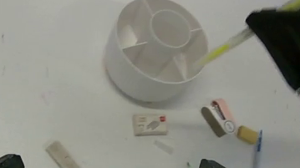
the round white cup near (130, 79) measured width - 0.145 meters
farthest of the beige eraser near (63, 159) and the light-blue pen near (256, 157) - the light-blue pen
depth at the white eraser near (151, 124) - 0.519 meters
